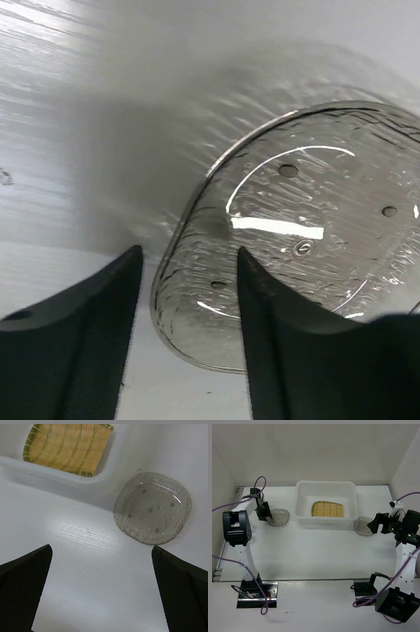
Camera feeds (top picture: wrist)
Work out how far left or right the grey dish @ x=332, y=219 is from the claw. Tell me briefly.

2.5 inches right, roughly.

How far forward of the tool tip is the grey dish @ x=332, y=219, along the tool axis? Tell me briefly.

0.5 inches in the pointing direction.

